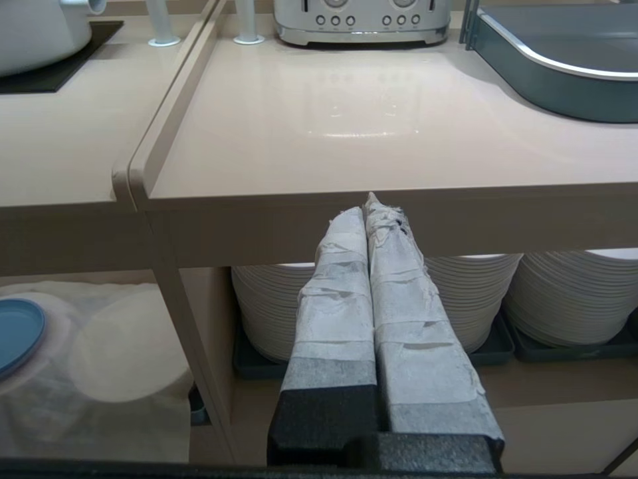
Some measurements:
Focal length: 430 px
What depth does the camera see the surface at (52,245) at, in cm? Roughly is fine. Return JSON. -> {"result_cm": 44}
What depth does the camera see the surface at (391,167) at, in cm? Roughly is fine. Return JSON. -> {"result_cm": 44}
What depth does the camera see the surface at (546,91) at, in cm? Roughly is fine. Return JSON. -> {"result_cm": 53}
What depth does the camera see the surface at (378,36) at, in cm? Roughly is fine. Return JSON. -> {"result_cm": 71}
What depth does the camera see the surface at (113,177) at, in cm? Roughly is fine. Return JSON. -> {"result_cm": 40}
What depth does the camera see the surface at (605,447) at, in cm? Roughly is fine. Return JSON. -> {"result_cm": 90}
